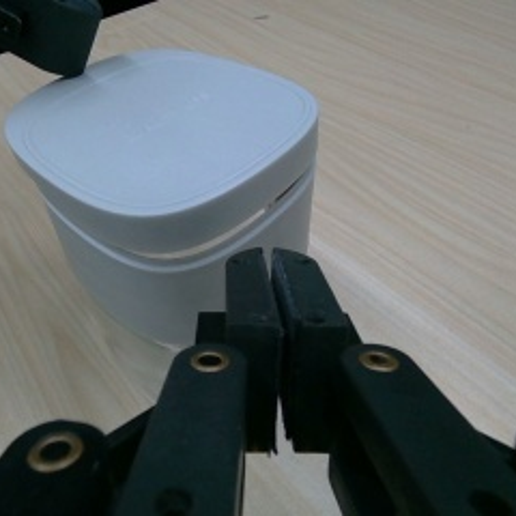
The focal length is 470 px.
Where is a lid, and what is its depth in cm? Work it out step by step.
Position in the image: (162, 142)
Endpoints: (48, 198), (297, 86)
Span in the image = sqrt((297 - 48)**2 + (198 - 86)**2) = 273 px
True span ~ 7.7 cm
Distance from the camera = focal length * true span / span in the image = 470 * 7.7 / 273 = 13.3 cm
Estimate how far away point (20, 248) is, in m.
0.26
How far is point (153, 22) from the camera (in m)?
0.45
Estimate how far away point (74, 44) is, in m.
0.14
